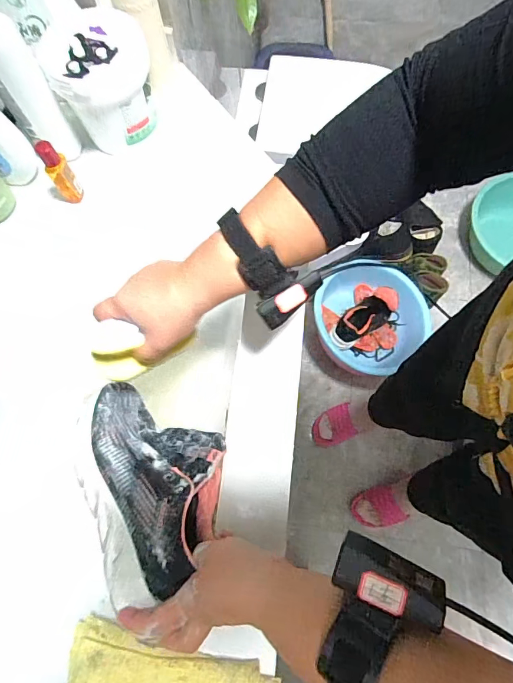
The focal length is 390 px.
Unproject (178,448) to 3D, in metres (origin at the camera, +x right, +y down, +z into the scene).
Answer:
(-0.088, 0.120, 0.444)

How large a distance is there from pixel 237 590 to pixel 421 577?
0.137m

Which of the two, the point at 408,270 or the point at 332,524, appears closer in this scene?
the point at 332,524

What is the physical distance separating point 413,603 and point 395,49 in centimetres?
164.5

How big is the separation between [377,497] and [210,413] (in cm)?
76.7

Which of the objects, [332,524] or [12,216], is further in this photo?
[332,524]

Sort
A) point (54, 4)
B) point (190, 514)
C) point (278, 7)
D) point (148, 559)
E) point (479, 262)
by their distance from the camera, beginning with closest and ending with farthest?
point (148, 559), point (190, 514), point (54, 4), point (278, 7), point (479, 262)

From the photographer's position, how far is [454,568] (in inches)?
42.88

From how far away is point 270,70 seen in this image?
1.099 metres

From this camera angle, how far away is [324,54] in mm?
1379

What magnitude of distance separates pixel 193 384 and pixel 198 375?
1.5cm

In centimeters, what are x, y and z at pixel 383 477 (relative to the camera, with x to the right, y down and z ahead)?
(39.4, 42.1, 122.3)

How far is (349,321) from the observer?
118.0 cm

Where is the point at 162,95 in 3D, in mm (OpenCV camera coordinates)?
(-138, -363, 581)

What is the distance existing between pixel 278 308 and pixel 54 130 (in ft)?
1.371

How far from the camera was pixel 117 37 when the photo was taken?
48.0 cm

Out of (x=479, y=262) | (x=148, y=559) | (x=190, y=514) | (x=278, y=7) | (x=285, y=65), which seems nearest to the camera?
(x=148, y=559)

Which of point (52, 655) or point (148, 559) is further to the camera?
point (52, 655)

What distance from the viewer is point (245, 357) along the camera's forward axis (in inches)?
19.11

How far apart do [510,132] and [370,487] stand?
3.727 feet

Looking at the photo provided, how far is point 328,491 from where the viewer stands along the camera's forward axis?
1183 millimetres

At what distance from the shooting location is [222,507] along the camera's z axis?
42.1 centimetres

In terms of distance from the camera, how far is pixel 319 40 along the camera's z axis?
138.1 cm
